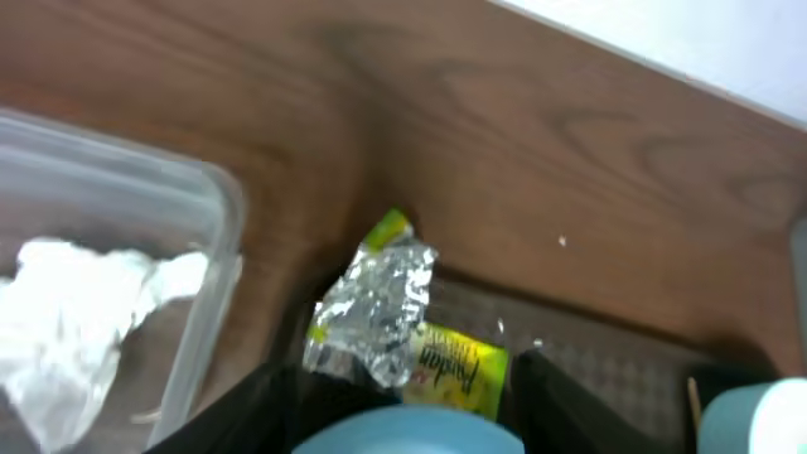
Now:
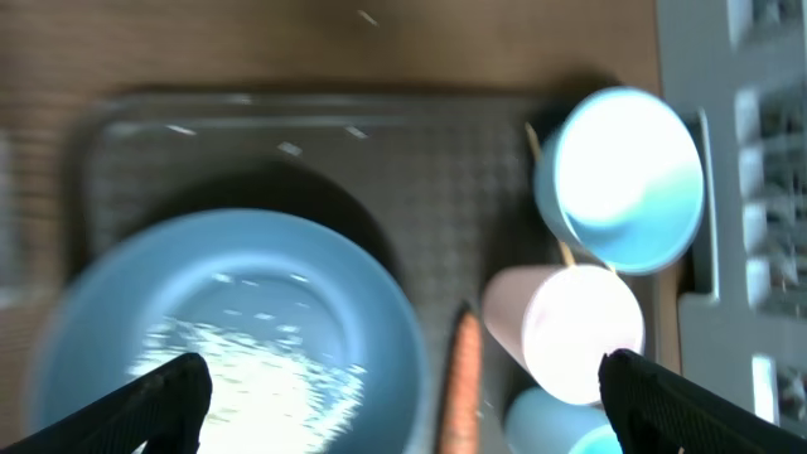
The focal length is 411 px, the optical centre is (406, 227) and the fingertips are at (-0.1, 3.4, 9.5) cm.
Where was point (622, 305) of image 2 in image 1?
out of view
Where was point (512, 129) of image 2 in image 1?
[672, 376]
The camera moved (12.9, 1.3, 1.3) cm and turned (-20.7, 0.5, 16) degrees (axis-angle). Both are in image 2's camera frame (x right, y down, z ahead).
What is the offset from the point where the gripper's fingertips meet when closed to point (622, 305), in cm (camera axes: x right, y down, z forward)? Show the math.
In image 1: out of view, so can't triangulate
Depth by eye ≈ 23.7 cm
Right of the camera = (x - centre x) · depth / focal length = (622 - 406) · 23.7 / 411 = 12.5 cm
Down from the camera = (y - centre y) · depth / focal length = (305 - 227) · 23.7 / 411 = 4.5 cm
From the fingertips = (right, down, depth) - fingertips = (12.5, 4.5, 23.7) - (-0.1, 3.4, 9.5) = (12.6, 1.1, 14.2) cm
Would closing now pinch that exact spot? no
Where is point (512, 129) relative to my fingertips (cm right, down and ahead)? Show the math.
In image 1: (672, 376)
Lens distortion: small
Without the rotation = (672, 376) rotated by (20.7, -0.5, -16) degrees = (668, 149)
Shift in x = 668 - 512 = 156 px
Pixels from centre = 668 - 406 = 262 px
Depth = (focal length · move right - pixels from centre · move ahead) / shift = (411 · 12.9 - 262 · 1.3) / 156 = (5301.9 - 340.6) / 156 = 4961.3 / 156 = 31.8 cm
Right of the camera = (x - centre x) · depth / focal length = (512 - 406) · 31.8 / 411 = 8.2 cm
Down from the camera = (y - centre y) · depth / focal length = (129 - 227) · 31.8 / 411 = -7.6 cm
From the fingertips = (right, down, depth) - fingertips = (8.2, -7.6, 31.8) - (-0.1, 3.4, 9.5) = (8.3, -11.0, 22.3) cm
Would closing now pinch that exact spot? no
